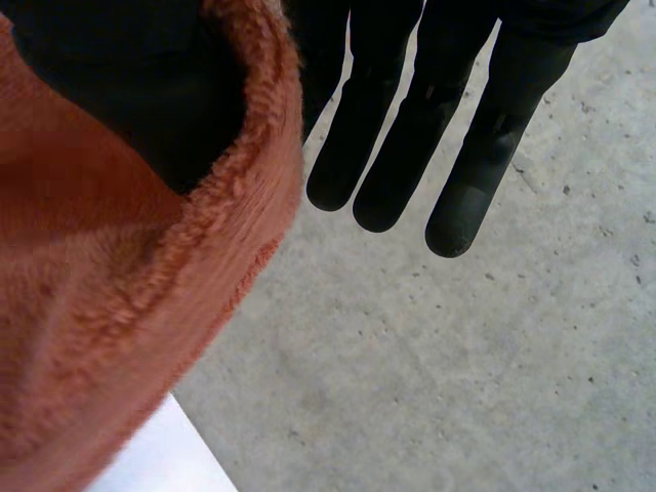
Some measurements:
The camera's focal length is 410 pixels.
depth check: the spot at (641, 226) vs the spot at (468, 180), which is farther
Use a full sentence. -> Of the spot at (641, 226) and the spot at (468, 180), the more remote from the camera is the spot at (641, 226).
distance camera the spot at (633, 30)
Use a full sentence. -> The depth of the spot at (633, 30) is 20.9 in.
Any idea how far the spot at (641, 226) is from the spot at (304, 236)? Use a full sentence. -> The segment joining the spot at (641, 226) and the spot at (304, 236) has a length of 17.2 in.
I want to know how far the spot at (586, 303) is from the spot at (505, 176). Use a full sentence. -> The estimated distance from the spot at (505, 176) to the spot at (586, 303) is 7.7 in.
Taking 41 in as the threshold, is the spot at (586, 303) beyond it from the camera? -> No
